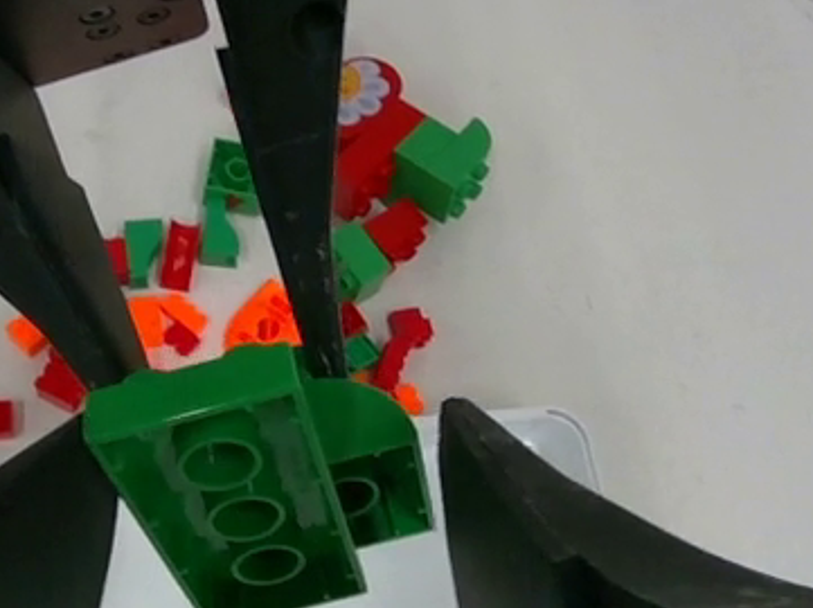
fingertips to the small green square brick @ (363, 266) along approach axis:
0.22m.
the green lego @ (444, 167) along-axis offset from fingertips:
0.26m.
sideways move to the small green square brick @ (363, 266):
Right: 0.03m.
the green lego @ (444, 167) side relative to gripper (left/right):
Right.
